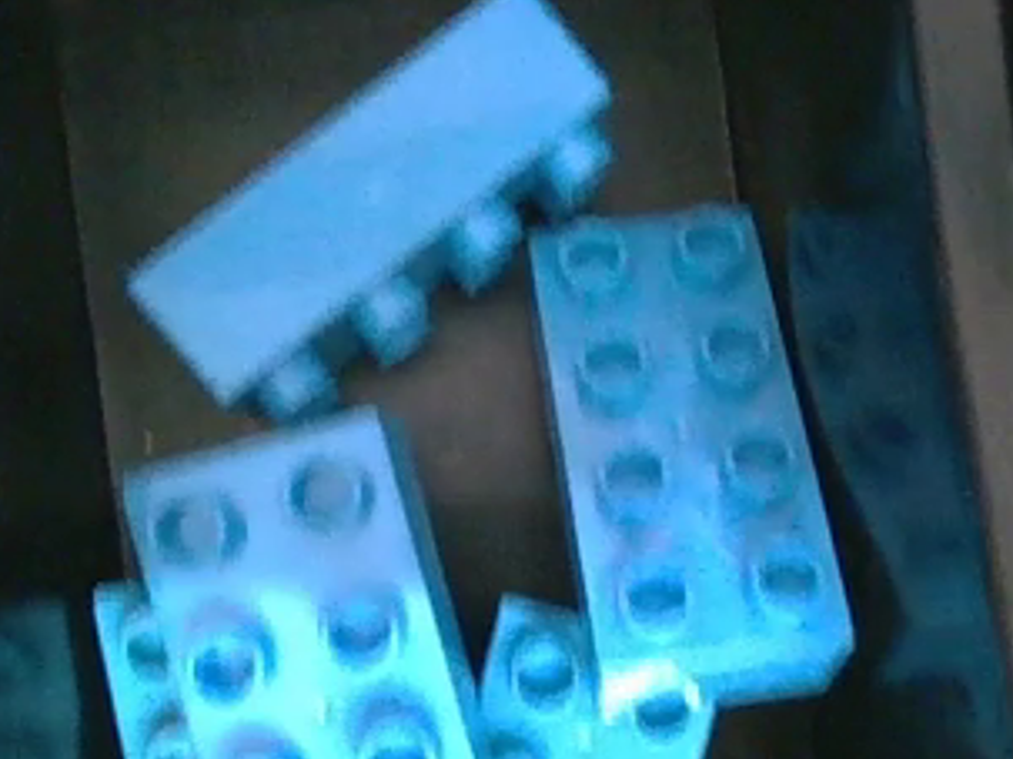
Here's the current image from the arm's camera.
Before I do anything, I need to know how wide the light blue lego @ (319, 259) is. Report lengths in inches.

1.0

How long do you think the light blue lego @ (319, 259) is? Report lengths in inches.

2.5

